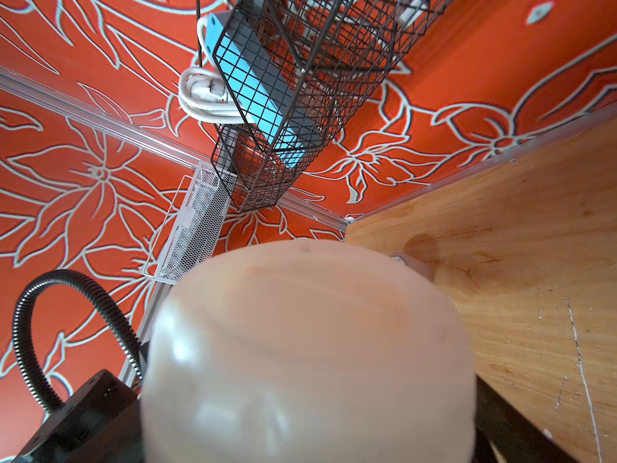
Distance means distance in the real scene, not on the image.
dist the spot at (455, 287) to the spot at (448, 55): 28.6 centimetres
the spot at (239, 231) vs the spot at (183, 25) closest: The spot at (183, 25)
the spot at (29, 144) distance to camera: 60.0 centimetres
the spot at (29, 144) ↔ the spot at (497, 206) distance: 92.8 centimetres
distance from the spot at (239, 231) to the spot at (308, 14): 53.6 centimetres
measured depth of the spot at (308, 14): 29.0 centimetres
